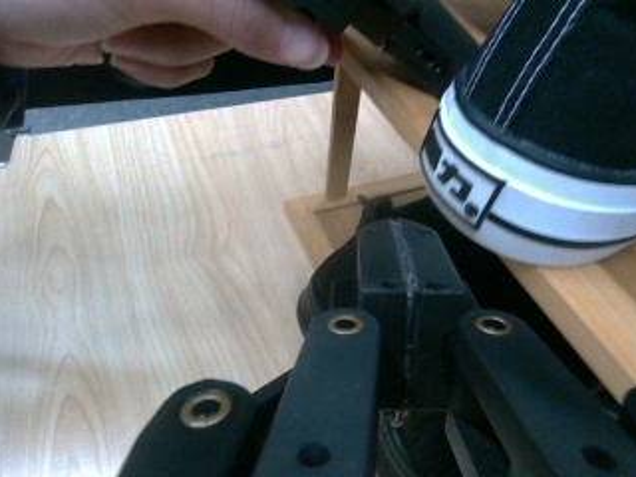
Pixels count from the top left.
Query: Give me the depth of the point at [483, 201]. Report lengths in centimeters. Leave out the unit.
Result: 11.2
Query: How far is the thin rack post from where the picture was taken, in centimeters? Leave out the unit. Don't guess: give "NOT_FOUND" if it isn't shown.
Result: 33.2
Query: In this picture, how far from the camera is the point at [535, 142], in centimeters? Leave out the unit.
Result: 10.3
